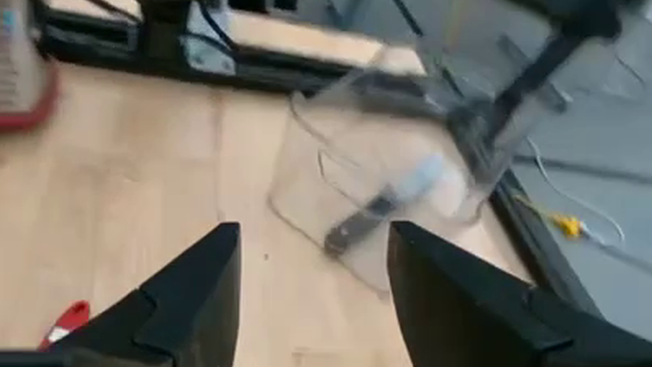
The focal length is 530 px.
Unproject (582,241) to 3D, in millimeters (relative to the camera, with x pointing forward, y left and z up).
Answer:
(2203, -985, -222)

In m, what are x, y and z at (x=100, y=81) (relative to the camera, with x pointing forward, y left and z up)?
(0.519, 0.233, 0.105)

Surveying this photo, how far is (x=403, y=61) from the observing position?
29.60 inches

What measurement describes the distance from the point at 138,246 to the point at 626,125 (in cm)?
337.0

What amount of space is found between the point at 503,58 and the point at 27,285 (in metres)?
3.310

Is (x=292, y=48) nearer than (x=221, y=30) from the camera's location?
No

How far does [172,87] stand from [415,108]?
0.302 meters

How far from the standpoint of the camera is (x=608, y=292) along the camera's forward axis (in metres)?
2.025

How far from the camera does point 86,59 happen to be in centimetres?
52.2

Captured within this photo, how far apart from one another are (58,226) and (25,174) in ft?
0.203

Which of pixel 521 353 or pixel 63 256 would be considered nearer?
pixel 521 353

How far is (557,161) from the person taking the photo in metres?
2.622

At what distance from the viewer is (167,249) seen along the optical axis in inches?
15.97

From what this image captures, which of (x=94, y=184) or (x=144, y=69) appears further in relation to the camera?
(x=144, y=69)

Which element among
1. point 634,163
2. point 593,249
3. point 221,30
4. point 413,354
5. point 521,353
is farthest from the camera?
point 634,163

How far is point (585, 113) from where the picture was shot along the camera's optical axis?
313.2 centimetres

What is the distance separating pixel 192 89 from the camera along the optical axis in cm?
56.4

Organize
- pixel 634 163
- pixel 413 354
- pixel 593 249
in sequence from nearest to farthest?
pixel 413 354
pixel 593 249
pixel 634 163

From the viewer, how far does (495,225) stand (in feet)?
1.888

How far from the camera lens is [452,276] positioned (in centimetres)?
8.2

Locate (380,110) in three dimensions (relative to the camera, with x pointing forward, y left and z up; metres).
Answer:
(0.663, -0.065, 0.090)

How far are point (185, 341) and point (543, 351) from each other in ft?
0.130

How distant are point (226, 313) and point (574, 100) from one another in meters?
3.484
